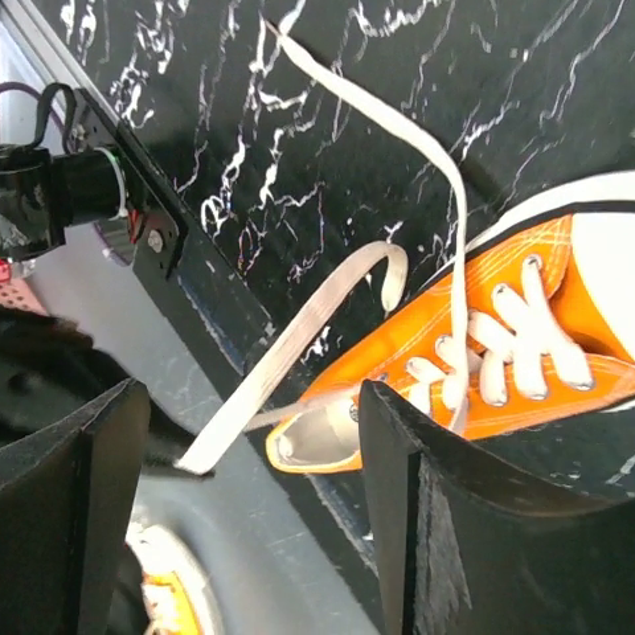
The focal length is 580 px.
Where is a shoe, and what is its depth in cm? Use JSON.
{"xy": [631, 271], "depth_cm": 18.7}
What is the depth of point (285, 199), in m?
0.37
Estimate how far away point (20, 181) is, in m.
0.43
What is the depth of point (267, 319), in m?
0.43
